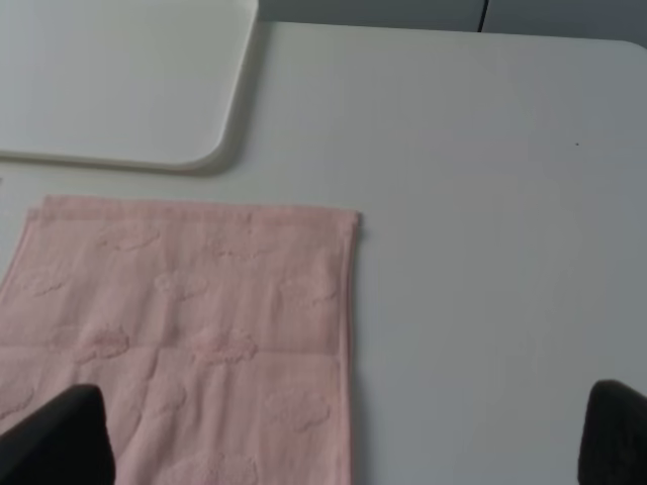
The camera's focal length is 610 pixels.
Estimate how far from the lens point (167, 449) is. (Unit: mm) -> 360 millimeters
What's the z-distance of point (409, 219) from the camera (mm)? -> 472 millimeters
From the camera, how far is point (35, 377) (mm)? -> 384 millimeters
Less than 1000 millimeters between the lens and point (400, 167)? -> yes
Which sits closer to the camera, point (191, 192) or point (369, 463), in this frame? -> point (369, 463)
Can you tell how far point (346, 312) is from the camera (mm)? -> 421 millimeters
